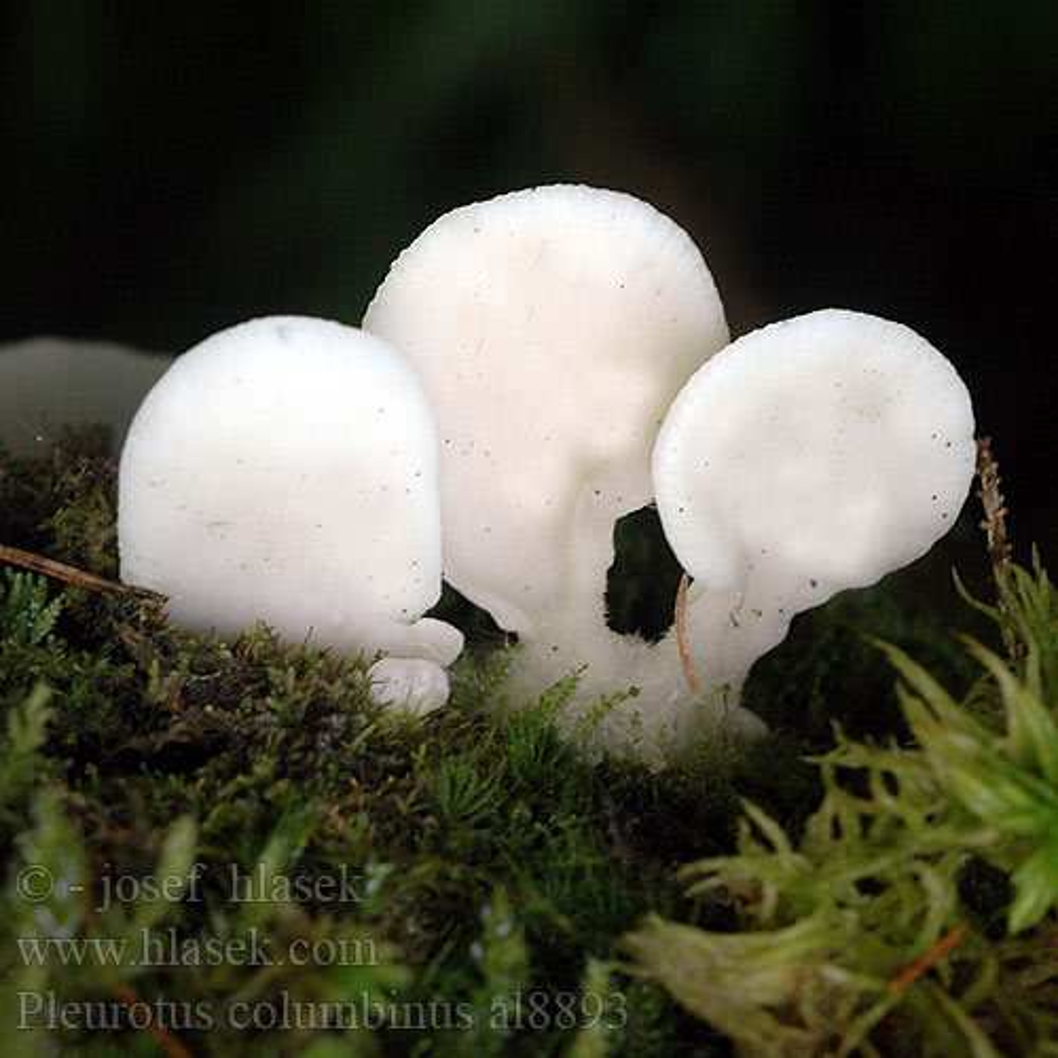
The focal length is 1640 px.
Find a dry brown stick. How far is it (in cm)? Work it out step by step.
Position in the image: (684, 633)
Endpoints: (680, 578), (695, 692)
Span in the image = sqrt((695 - 680)^2 + (692 - 578)^2) = 115 px
Actual span ≈ 1.1 cm
Depth = focal length * actual span / span in the image = 1640 * 1.1 / 115 = 15.7 cm
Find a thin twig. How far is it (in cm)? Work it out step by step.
Position in the image: (995, 532)
Endpoints: (984, 439), (1012, 657)
Span in the image = sqrt((1012 - 984)^2 + (657 - 439)^2) = 220 px
Actual span ≈ 2.0 cm
Depth = focal length * actual span / span in the image = 1640 * 2.0 / 220 = 14.9 cm
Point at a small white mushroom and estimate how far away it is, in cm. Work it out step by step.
Position in the image: (546, 386)
Endpoints: (525, 640), (563, 187)
Span in the image = sqrt((563 - 525)^2 + (640 - 187)^2) = 455 px
Actual span ≈ 4.0 cm
Depth = focal length * actual span / span in the image = 1640 * 4.0 / 455 = 14.4 cm
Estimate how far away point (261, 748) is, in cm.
12.6
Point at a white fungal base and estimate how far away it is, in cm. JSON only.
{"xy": [409, 684], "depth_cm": 13.7}
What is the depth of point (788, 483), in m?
0.144
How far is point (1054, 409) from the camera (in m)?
0.200
